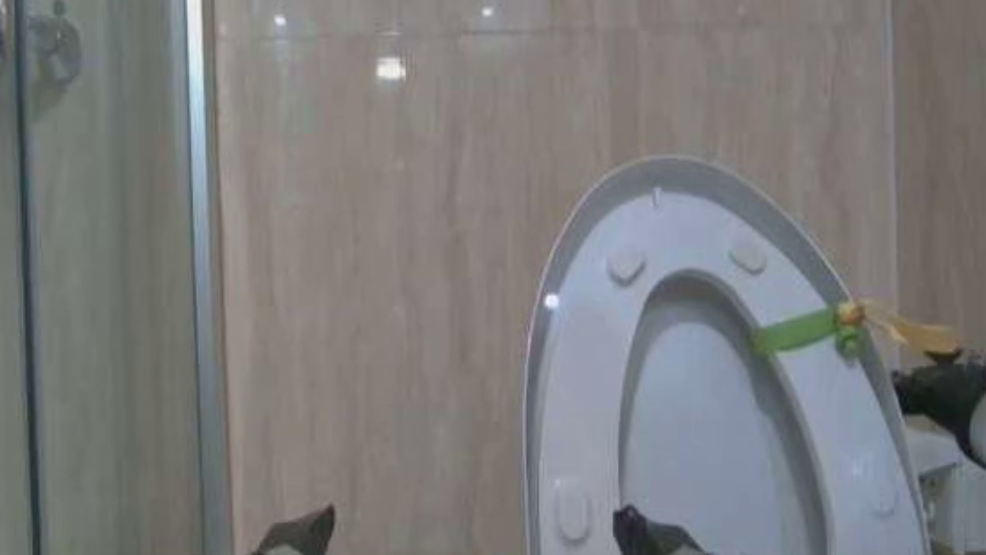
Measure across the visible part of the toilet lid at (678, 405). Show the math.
Actual span ~ 36.5 cm
Edge pixels: (525, 405), (896, 405)
Apparent span = 896 - 525 = 371 px
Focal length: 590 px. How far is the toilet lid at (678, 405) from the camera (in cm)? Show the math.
Distance = focal length * actual span / apparent span = 590 * 36.5 / 371 = 58.0 cm
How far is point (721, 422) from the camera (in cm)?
63.1
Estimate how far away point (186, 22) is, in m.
0.868
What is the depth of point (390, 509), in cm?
91.0
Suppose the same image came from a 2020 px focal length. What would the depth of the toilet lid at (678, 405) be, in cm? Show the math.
Distance = focal length * actual span / apparent span = 2020 * 36.5 / 371 = 198.7 cm
